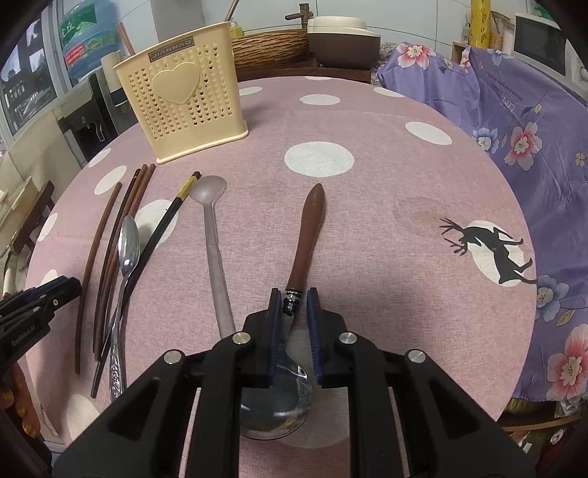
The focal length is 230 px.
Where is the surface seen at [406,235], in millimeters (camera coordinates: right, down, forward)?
(83, -2, 153)

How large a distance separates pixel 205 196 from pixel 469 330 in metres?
0.238

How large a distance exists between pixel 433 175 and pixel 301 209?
14.3 centimetres

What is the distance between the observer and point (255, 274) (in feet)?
0.476

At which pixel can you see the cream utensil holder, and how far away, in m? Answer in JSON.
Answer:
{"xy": [183, 88], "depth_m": 0.191}

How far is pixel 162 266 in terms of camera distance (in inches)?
6.09

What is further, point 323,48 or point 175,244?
point 323,48

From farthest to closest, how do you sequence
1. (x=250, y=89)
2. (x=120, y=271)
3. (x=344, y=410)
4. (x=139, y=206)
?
(x=250, y=89) → (x=139, y=206) → (x=120, y=271) → (x=344, y=410)

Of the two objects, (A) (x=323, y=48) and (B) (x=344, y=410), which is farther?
(A) (x=323, y=48)

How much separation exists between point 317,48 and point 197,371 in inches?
31.13

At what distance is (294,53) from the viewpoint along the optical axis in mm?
618

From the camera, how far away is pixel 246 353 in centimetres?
6.9

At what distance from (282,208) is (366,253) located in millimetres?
75

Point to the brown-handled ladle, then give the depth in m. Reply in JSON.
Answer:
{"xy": [307, 235], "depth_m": 0.155}

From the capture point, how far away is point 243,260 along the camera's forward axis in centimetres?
15.3

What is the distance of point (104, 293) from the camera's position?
0.136 m

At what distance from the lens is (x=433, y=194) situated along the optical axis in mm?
177

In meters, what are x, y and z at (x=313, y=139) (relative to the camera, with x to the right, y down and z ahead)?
(0.023, -0.116, 0.248)

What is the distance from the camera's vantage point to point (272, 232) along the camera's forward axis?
0.543ft
